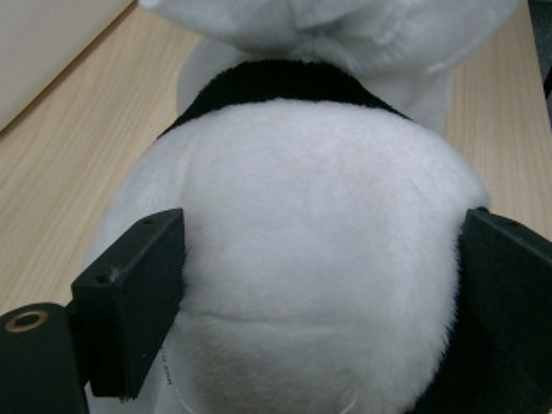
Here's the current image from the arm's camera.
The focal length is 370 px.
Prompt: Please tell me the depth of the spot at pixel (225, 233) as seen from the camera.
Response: 0.092 m

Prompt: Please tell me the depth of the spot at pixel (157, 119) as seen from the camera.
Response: 0.284 m

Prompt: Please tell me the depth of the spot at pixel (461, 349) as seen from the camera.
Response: 0.088 m

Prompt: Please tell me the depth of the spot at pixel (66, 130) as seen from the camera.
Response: 0.290 m

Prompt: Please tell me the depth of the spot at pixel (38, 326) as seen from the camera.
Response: 0.062 m

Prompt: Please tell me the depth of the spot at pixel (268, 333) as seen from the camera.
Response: 0.088 m

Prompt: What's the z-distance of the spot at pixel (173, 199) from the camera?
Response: 0.097 m

